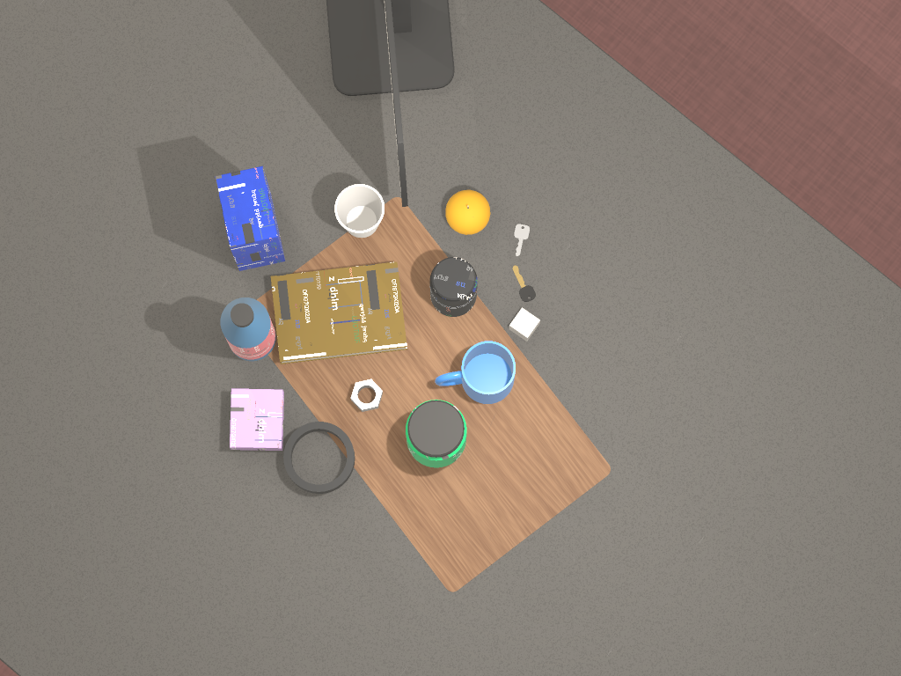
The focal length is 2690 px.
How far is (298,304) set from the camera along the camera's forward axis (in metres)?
3.679

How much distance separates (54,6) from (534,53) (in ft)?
2.217

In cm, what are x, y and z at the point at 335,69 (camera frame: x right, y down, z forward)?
(-16.0, -37.4, 374.7)

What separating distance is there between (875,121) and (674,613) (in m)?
1.314

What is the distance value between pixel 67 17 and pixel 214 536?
2.490 ft

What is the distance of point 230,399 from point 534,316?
1.402 ft

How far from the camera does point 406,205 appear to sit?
3619 millimetres

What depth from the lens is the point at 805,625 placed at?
11.907ft

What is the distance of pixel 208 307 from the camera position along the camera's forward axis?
370.1 cm

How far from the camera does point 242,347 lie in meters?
3.573

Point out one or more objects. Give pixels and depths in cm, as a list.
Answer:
- box (257, 419): 364.7 cm
- nut (364, 385): 366.2 cm

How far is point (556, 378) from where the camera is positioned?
145.08 inches

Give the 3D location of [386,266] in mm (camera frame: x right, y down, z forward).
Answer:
(-87, -98, 3688)

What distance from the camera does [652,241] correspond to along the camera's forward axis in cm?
371.7

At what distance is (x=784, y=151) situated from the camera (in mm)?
4618
